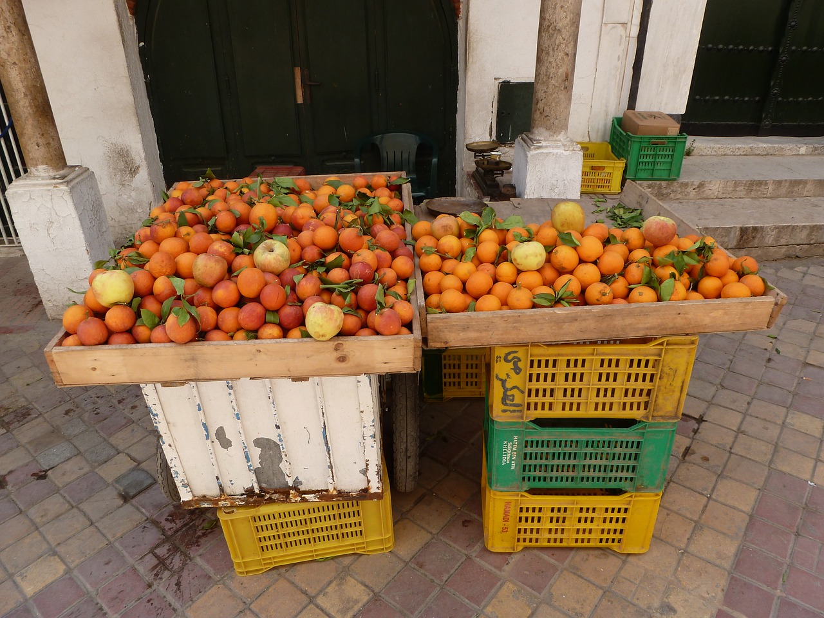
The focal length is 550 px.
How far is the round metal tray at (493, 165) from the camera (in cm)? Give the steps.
Endpoints: (474, 163), (511, 167)
Real size ≈ 36.7 cm
Size in pixels = √((511 − 474)² + (167 − 163)²) = 37 px
Distance from the camera = focal length × real size / size in pixels = 550 × 36.7 / 37 = 545.5 cm
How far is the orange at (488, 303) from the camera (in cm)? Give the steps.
Endpoints: (475, 304), (501, 303)
Real size ≈ 10.9 cm
Size in pixels = √((501 − 475)² + (304 − 303)²) = 26 px
Distance from the camera = focal length × real size / size in pixels = 550 × 10.9 / 26 = 230.6 cm
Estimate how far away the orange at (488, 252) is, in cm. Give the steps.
Endpoints: (476, 252), (498, 252)
Real size ≈ 10.5 cm
Size in pixels = 498 − 476 = 22 px
Distance from the camera = focal length × real size / size in pixels = 550 × 10.5 / 22 = 262.5 cm
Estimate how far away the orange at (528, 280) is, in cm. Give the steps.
Endpoints: (516, 281), (543, 281)
Real size ≈ 11.9 cm
Size in pixels = 543 − 516 = 27 px
Distance from the camera = focal length × real size / size in pixels = 550 × 11.9 / 27 = 242.4 cm
